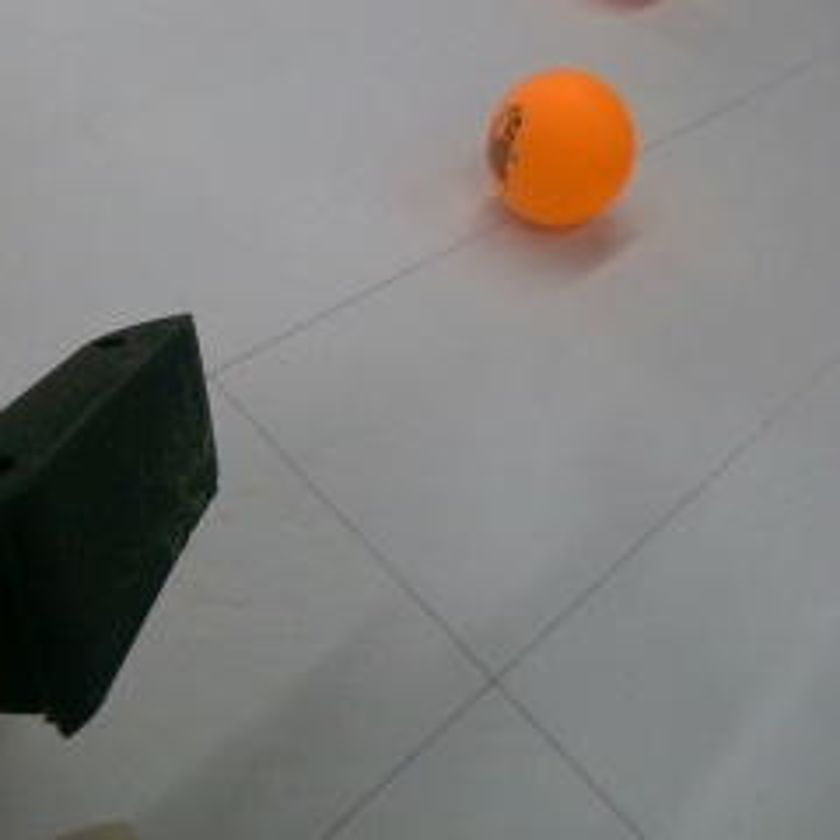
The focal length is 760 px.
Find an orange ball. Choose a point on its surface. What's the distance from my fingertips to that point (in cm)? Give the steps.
Where the fingertips would meet: at (522, 387), depth ~ 10.8 cm
Orange ball: at (558, 141), depth ~ 18.8 cm
Forward = object depth - fingertip depth = 18.8 - 10.8 = 8.0 cm
Right of the fingertips ~ 1.2 cm
Down from the fingertips ~ -6.4 cm
Total distance = sqrt(forward**2 + right**2 + down**2) = sqrt(8.0**2 + 1.2**2 + (-6.4)**2) = 10.3 cm
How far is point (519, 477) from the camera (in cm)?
16.0
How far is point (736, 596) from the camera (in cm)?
14.8
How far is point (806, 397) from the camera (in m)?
0.18
